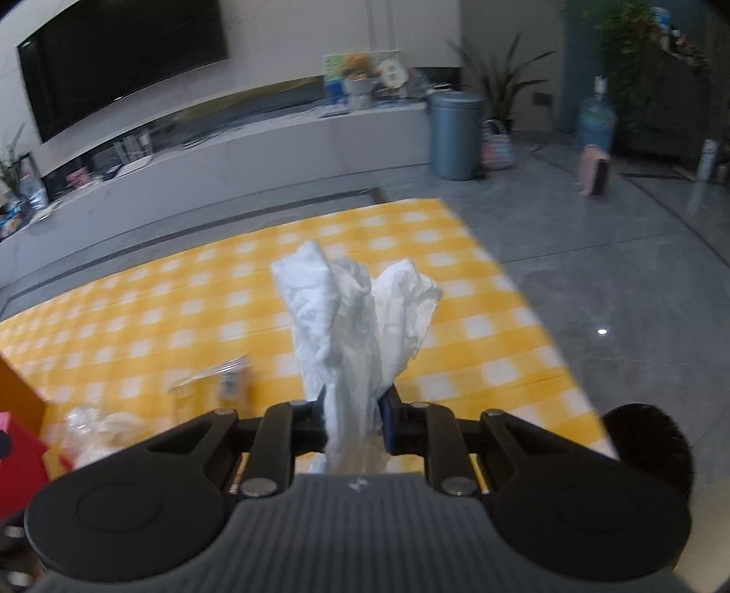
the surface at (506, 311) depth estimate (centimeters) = 32
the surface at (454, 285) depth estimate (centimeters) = 35
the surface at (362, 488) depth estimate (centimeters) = 5
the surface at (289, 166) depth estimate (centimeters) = 142
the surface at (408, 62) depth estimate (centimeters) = 137
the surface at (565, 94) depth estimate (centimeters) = 155
